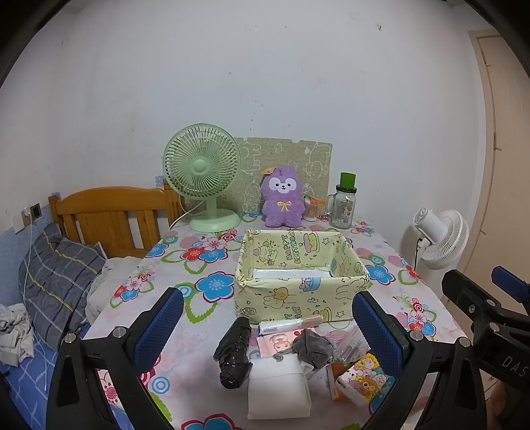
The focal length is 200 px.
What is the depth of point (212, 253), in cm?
50.2
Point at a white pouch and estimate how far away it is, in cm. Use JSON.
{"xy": [278, 391], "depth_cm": 17.9}
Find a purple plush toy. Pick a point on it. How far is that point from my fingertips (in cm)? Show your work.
Where the fingertips would meet: at (266, 284), depth ≈ 13.1 cm
Purple plush toy: at (284, 208), depth ≈ 64.1 cm
Ahead = object depth - fingertip depth = 64.1 - 13.1 = 51.0 cm
Right of the fingertips ≈ 5.5 cm
Down from the fingertips ≈ -10.7 cm
Distance = √(ahead² + right² + down²) = √(51.0² + 5.5² + (-10.7)²) = 52.4 cm
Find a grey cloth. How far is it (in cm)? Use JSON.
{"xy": [313, 348], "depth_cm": 21.1}
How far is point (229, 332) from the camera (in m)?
0.252
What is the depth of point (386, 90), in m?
0.579
